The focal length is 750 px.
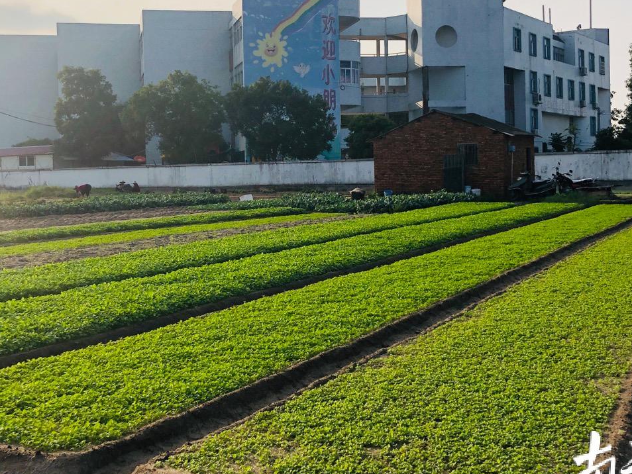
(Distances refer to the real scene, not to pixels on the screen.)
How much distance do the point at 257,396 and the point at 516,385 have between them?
7.60ft

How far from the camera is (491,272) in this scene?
13.0 m

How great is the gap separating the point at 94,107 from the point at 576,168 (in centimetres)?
4072

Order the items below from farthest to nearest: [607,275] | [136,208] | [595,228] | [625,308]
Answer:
[136,208] → [595,228] → [607,275] → [625,308]

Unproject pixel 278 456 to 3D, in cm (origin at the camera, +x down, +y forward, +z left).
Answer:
(160, 553, 28)

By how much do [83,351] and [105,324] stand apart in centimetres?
123

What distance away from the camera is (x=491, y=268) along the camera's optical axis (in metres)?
13.4

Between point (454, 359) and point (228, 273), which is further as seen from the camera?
point (228, 273)

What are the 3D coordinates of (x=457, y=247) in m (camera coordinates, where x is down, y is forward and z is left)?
(0.23, 16.61, -3.07)

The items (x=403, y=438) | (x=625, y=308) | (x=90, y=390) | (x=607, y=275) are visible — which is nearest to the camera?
(x=403, y=438)

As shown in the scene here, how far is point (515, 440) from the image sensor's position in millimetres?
5689

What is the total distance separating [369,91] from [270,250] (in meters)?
58.6

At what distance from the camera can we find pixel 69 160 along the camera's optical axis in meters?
65.0

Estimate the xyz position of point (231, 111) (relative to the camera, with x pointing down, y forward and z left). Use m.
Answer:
(-9.59, 56.25, 6.44)

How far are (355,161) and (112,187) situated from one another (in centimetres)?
1786

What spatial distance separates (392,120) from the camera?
210 feet

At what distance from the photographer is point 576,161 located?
43.0 m

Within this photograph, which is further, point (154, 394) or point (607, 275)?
point (607, 275)

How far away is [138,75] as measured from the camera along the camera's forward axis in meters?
77.5

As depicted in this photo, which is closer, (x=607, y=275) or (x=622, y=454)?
(x=622, y=454)

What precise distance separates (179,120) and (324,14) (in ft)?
53.7

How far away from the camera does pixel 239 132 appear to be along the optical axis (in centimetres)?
5849

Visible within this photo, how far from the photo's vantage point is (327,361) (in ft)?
26.1
